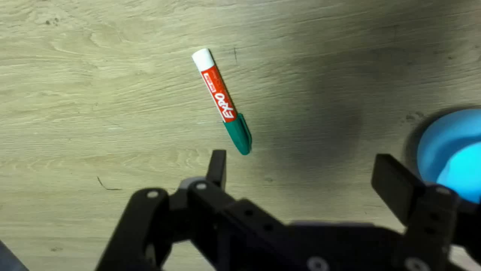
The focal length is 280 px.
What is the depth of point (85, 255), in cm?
52.9
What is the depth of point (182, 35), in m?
0.282
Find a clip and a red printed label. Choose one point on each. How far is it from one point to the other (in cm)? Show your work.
Clip: pixel (246, 129), depth ≈ 33.1 cm
Red printed label: pixel (220, 94), depth ≈ 30.4 cm
Difference in the image plane ≈ 4.8 cm
Depth difference = 33.1 - 30.4 = 2.7 cm
Total distance = √(difference in the image plane² + depth difference²) = √(4.8² + 2.7²) = 5.5 cm
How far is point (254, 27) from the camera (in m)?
0.269
